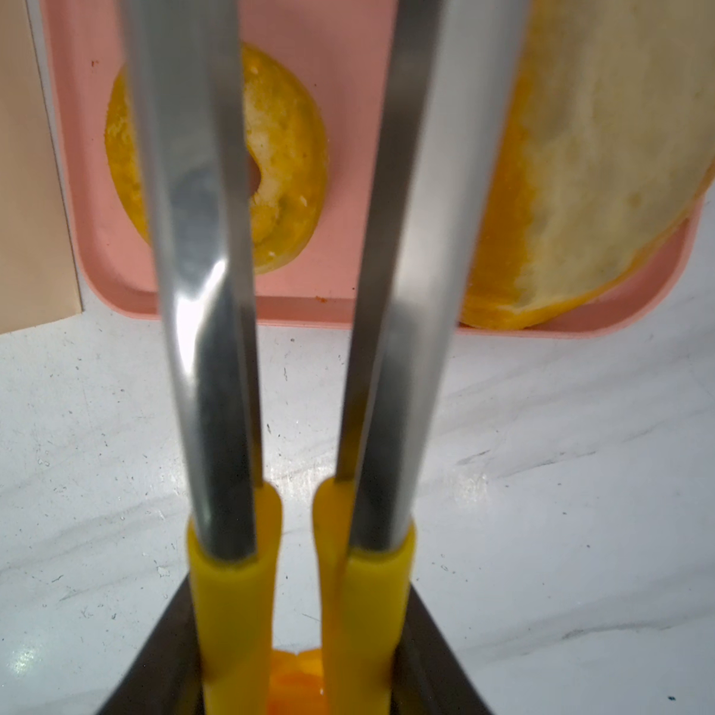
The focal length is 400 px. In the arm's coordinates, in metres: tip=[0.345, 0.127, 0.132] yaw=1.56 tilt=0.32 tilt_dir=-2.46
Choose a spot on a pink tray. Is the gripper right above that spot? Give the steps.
Pink tray: at (327, 38)
Going straight down, the gripper lands at: (348, 410)
Offset right in the image ≈ -0.012 m
Offset up in the image ≈ 0.156 m
Image right, in the arm's axes = (cos(yaw), sin(yaw)) = (cos(1.56), sin(1.56)) = (0.011, 1.000)
Image up, in the arm's axes = (-sin(yaw), cos(yaw)) = (-1.000, 0.011)
Move = offset right × image right + offset up × image up = -0.012 × (0.011, 1.000) + 0.156 × (-1.000, 0.011) = (-0.156, -0.010) m
Target = tip + move = (0.345, 0.127) + (-0.156, -0.010) = (0.189, 0.117) m
Length of the move = √((-0.156)² + (-0.010)²) = 0.156 m
Lined up (within 0.02 m)? 0.156 ≥ 0.02, so no
